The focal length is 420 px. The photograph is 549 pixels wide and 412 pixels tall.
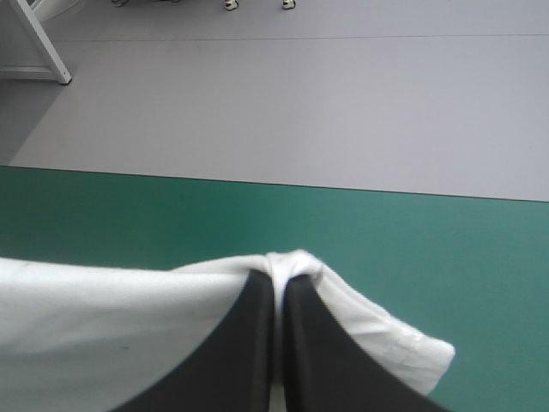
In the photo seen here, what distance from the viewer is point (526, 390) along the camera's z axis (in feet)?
1.472

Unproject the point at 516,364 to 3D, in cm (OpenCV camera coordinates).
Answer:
(26.3, 19.3, 46.3)

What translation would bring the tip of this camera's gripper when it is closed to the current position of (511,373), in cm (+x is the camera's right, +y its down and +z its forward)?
(25.4, 16.9, 33.6)

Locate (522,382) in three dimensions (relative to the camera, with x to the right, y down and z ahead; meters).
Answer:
(0.264, 0.208, 0.453)

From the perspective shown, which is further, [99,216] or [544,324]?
[99,216]

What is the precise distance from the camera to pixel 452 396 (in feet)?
1.487

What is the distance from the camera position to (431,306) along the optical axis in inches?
20.30

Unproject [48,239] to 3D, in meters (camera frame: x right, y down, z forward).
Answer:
(-0.339, 0.080, 0.644)

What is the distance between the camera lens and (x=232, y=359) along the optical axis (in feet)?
0.244

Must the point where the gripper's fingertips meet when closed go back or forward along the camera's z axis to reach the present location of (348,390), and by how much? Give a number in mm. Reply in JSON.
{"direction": "back", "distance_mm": 57}

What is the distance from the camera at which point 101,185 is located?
70.3 cm

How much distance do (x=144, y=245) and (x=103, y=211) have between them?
0.100 metres

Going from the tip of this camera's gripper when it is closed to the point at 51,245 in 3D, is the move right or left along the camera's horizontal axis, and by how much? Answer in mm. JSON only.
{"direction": "left", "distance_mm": 332}

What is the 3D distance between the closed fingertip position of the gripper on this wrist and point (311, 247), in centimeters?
47.7

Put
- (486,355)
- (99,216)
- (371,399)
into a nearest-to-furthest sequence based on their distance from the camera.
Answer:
1. (371,399)
2. (486,355)
3. (99,216)

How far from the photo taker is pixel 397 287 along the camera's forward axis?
0.538m

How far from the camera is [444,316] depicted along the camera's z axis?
506 mm

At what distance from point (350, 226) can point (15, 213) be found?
0.527m

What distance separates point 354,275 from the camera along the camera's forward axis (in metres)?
0.557

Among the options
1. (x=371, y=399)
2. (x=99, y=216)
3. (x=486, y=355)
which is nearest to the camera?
(x=371, y=399)

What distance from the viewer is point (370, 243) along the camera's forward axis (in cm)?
58.3

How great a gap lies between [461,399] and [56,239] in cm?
57.6

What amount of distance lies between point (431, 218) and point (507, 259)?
0.102 m

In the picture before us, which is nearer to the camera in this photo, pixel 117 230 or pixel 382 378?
pixel 382 378

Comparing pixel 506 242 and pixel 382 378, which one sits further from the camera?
pixel 506 242

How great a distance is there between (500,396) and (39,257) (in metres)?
0.616

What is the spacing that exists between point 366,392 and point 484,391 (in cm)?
47.8
